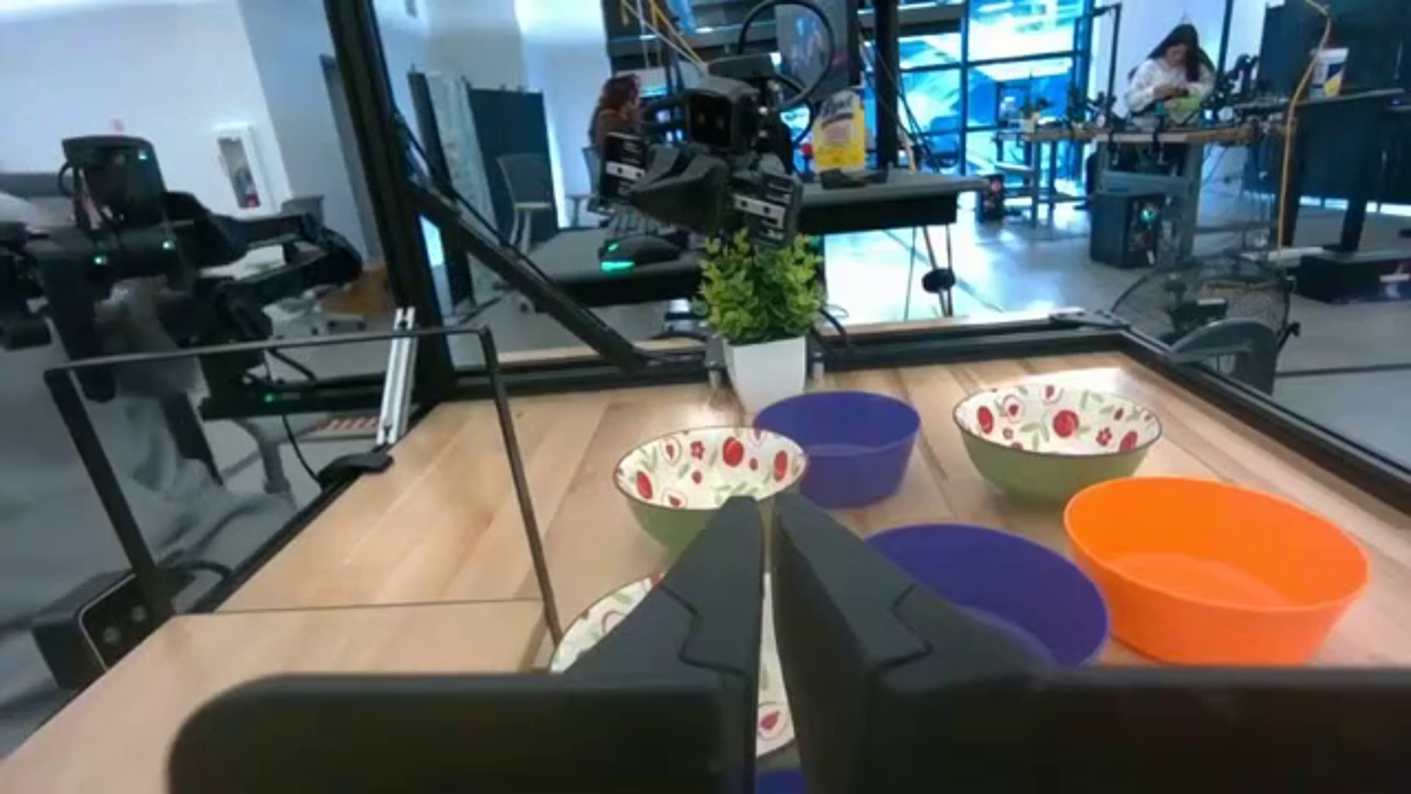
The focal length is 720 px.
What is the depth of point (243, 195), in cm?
383.2
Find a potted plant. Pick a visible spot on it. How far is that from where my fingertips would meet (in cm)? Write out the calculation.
Where the fingertips would meet: at (770, 521), depth ≈ 10.9 cm
Potted plant: at (761, 290), depth ≈ 64.6 cm
Ahead = object depth - fingertip depth = 64.6 - 10.9 = 53.7 cm
Right of the fingertips ≈ 4.4 cm
Down from the fingertips ≈ -11.8 cm
Straight-line distance = √(ahead² + right² + down²) = √(53.7² + 4.4² + (-11.8)²) = 55.2 cm
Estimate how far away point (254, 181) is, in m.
3.863
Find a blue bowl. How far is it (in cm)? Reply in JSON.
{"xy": [854, 428], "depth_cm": 59.5}
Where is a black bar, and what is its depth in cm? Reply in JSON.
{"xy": [56, 378], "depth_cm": 31.7}
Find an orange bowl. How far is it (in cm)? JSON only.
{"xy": [1226, 572], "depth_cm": 38.8}
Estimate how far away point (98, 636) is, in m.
0.375
